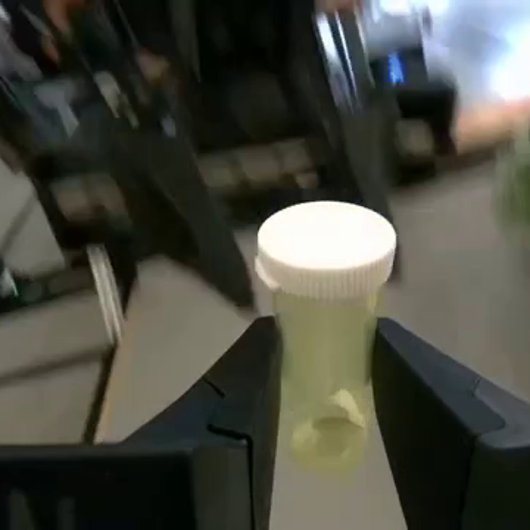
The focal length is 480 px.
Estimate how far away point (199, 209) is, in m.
0.17
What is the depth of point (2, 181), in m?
3.37
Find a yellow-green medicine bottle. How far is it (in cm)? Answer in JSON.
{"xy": [327, 242], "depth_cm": 8.9}
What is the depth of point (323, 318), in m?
0.09
